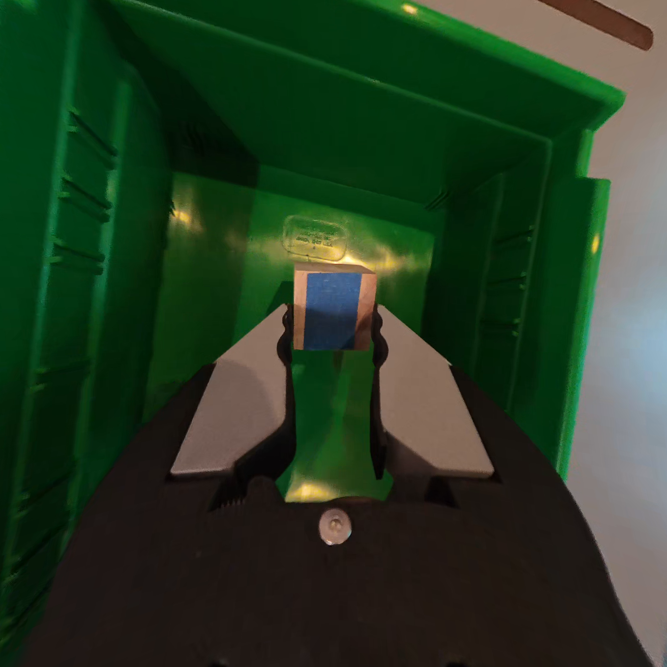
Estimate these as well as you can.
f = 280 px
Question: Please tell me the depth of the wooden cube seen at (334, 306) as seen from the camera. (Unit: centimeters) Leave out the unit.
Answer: 13.3

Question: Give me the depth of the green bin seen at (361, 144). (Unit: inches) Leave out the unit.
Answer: 6.1

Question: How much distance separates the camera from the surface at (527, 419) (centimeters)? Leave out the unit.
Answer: 12.9

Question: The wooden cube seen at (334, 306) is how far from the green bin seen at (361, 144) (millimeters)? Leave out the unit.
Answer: 95

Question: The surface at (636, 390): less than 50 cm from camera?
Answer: Yes

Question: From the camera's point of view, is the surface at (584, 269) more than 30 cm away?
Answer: No

